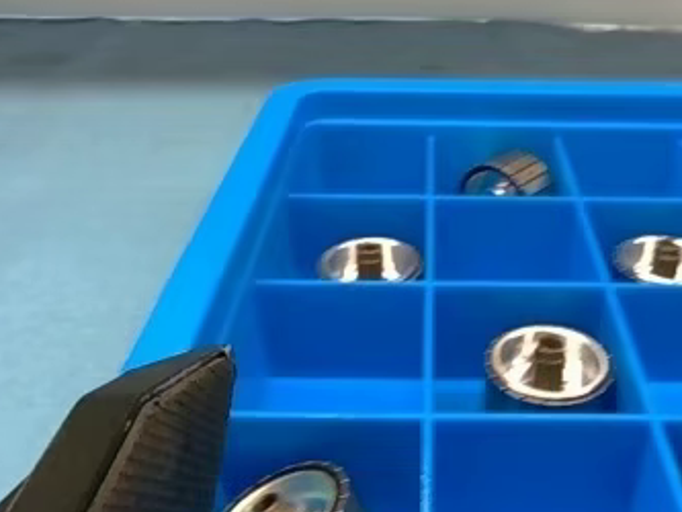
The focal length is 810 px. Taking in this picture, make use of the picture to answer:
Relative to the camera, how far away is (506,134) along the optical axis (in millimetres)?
319

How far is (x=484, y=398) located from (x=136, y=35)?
47.4cm

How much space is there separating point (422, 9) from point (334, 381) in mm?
438

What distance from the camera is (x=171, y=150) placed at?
44.2 centimetres

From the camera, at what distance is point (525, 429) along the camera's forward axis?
0.625ft

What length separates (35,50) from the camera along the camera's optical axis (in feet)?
1.936

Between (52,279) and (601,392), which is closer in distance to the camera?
(601,392)

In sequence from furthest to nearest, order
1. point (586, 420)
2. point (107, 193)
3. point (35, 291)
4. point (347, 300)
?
point (107, 193), point (35, 291), point (347, 300), point (586, 420)

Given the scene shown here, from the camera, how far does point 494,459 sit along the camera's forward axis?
0.640 feet

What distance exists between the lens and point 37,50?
590 millimetres

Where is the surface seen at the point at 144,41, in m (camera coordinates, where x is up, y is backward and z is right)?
(0.154, -0.598, -0.140)

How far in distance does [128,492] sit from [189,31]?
579 mm

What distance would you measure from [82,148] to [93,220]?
8.3cm

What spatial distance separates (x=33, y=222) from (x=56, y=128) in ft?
0.367

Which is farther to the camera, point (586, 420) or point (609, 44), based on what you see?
point (609, 44)

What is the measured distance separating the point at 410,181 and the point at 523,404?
0.135m

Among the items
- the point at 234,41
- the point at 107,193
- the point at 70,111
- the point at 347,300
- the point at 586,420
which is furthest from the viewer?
the point at 234,41

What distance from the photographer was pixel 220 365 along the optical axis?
101 millimetres

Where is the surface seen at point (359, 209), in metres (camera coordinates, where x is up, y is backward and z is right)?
(0.016, -0.281, 0.007)

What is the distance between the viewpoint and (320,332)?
0.244m

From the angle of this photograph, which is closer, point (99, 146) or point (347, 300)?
point (347, 300)

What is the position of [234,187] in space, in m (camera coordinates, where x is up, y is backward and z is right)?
(0.021, -0.258, -0.033)

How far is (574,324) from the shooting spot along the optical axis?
236 mm
